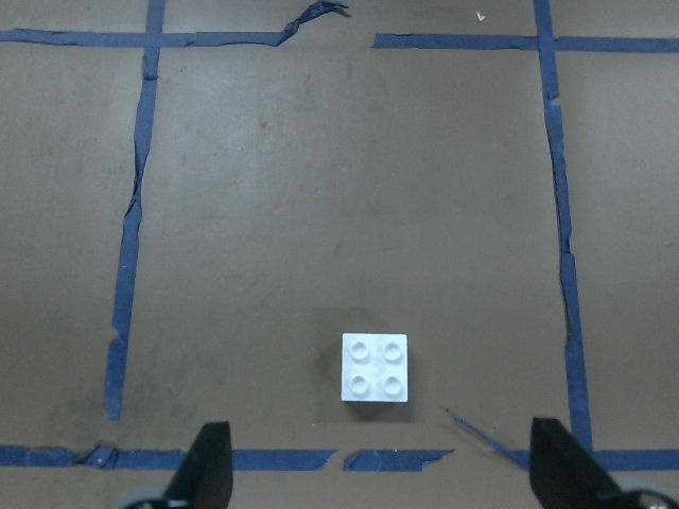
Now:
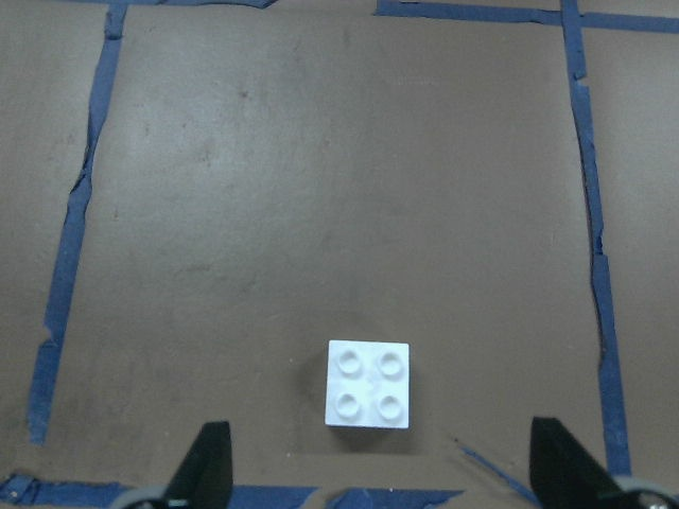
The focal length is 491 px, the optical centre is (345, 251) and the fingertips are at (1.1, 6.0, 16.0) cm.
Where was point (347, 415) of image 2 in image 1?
[358, 392]
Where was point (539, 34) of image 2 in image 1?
[517, 59]
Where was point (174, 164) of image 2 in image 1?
[208, 188]
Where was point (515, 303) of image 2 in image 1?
[495, 297]
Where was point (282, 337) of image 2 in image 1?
[304, 331]
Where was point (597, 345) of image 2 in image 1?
[564, 330]
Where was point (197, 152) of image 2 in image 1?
[227, 177]
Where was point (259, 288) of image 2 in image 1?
[284, 291]
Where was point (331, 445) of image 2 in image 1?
[347, 416]
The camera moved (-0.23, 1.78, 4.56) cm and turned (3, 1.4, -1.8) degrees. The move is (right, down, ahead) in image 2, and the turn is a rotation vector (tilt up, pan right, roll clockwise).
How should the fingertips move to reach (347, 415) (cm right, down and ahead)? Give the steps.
Same point in image 1: (358, 392)
Lens distortion: small
Corrected for the turn = (358, 392) rotated by (-3, -1.4, 1.8) degrees = (341, 420)
Shift in x = 341 - 347 = -6 px, too small to triangulate
Depth by eye ≈ 18.3 cm
Right of the camera = (x - centre x) · depth / focal length = (347 - 345) · 18.3 / 491 = 0.1 cm
Down from the camera = (y - centre y) · depth / focal length = (415 - 251) · 18.3 / 491 = 6.1 cm
From the fingertips = (right, down, depth) - fingertips = (0.1, 6.1, 18.3) - (1.1, 6.0, 16.0) = (-1.0, 0.1, 2.3) cm
If I closed now, would that point be between the fingertips? no
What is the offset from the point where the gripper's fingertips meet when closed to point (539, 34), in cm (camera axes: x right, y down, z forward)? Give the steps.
Same point in image 1: (517, 59)
Lens distortion: small
Corrected for the turn = (517, 59) rotated by (-3, -1.4, 1.8) degrees = (506, 95)
Shift in y = 95 - 34 = 61 px
Pixels from centre = 95 - 251 = -156 px
Depth = (focal length · move down - pixels from centre · move ahead) / shift = (491 · 1.78 - (-156) · 4.56) / 61 = (873.98 - (-711.36)) / 61 = 1585.34 / 61 = 26.0 cm
Right of the camera = (x - centre x) · depth / focal length = (539 - 345) · 26.0 / 491 = 10.3 cm
Down from the camera = (y - centre y) · depth / focal length = (34 - 251) · 26.0 / 491 = -11.5 cm
From the fingertips = (right, down, depth) - fingertips = (10.3, -11.5, 26.0) - (1.1, 6.0, 16.0) = (9.2, -17.5, 10.0) cm
If I closed now, would that point be between the fingertips? no
